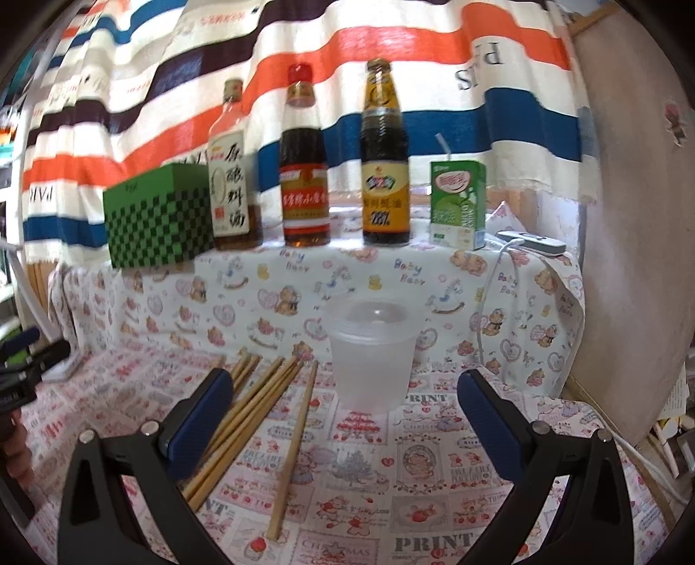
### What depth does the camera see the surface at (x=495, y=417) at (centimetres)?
about 7 centimetres

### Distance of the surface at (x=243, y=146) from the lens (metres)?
about 0.28 metres

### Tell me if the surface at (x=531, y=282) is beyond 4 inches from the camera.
yes

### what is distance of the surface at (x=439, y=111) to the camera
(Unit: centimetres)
about 28 centimetres

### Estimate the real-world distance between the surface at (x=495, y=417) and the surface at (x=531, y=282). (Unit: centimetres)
about 27 centimetres

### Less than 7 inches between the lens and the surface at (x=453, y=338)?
no

